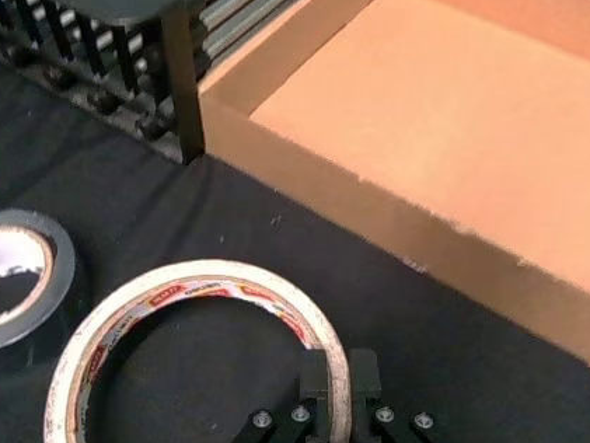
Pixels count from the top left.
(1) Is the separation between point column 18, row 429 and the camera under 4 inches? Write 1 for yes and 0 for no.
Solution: 0
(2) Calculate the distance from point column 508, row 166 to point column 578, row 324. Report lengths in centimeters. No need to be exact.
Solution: 10 centimeters
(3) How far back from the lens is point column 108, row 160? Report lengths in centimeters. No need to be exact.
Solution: 27 centimeters
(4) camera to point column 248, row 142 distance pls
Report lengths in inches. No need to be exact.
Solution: 10 inches
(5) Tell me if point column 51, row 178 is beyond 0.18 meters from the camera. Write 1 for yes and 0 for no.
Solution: 1
